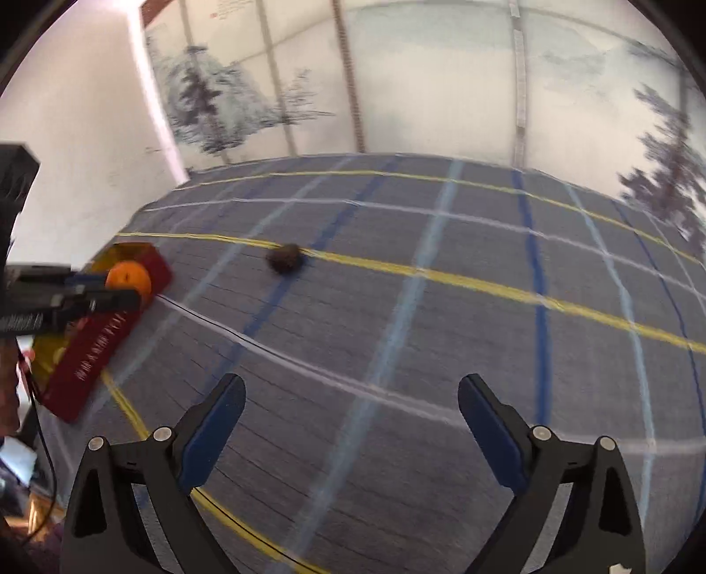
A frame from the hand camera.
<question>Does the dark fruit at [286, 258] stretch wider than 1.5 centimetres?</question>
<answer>yes</answer>
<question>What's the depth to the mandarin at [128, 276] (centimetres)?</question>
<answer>Roughly 21.6 centimetres.</answer>
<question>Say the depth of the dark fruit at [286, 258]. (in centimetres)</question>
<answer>Depth: 22.8 centimetres.</answer>
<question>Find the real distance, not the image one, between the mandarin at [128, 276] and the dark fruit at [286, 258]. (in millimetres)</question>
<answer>Best guess: 181 millimetres.</answer>
